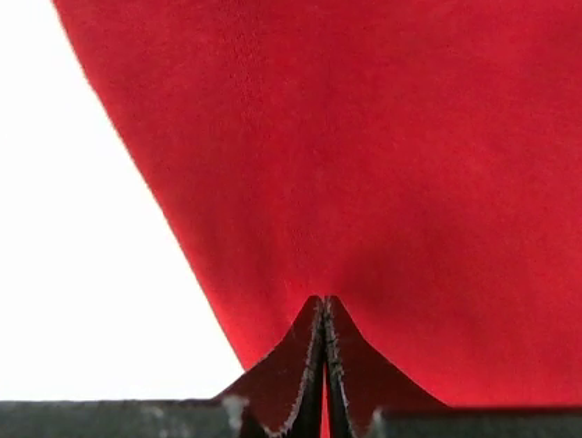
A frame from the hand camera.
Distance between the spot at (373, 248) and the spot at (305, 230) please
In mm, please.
Approximately 20 millimetres.

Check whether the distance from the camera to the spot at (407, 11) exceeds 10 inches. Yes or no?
no

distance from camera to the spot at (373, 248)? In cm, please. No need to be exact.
15 centimetres or so.

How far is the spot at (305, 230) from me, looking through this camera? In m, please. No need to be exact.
0.15 metres, roughly.

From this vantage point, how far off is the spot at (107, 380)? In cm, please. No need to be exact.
The spot at (107, 380) sits about 20 centimetres away.

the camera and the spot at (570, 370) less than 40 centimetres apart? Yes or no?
yes

